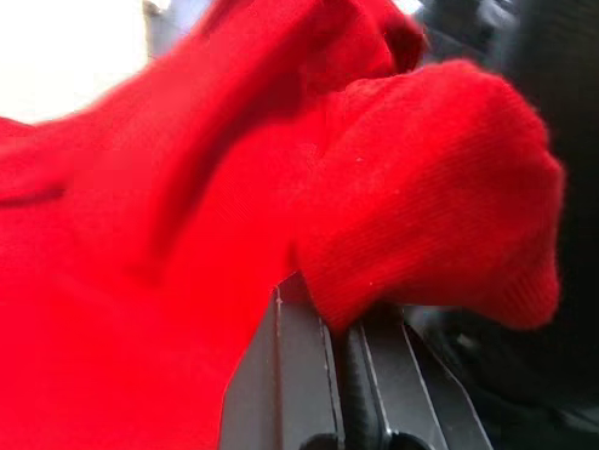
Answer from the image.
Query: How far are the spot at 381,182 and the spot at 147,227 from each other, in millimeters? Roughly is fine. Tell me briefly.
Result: I'd say 77 millimeters.
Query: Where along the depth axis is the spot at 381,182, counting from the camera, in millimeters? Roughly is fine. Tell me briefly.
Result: It's roughly 66 millimeters from the lens.
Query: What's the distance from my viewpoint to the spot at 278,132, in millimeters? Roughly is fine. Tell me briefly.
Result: It's 117 millimeters away.
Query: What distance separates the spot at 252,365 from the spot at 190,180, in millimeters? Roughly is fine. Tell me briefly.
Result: I get 64 millimeters.
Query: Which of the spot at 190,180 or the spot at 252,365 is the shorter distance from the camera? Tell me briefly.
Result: The spot at 252,365, by the look of it.
